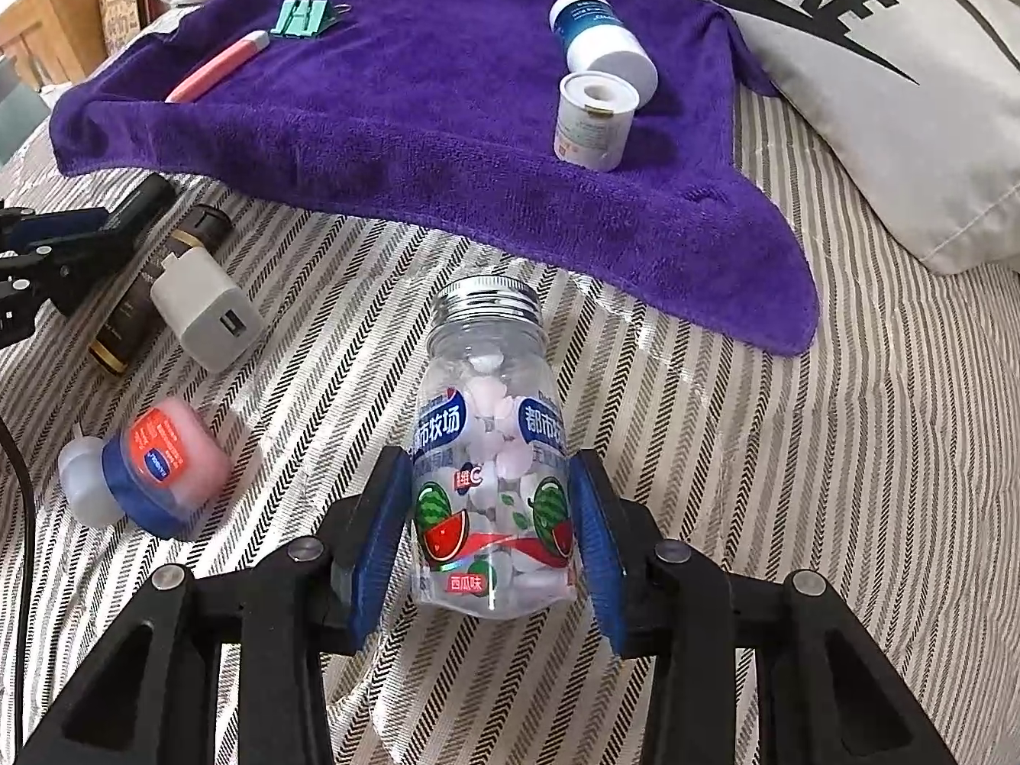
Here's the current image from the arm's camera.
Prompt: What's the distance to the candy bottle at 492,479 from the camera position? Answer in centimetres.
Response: ~8.8 cm

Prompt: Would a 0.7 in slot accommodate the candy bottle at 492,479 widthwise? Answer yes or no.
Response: no

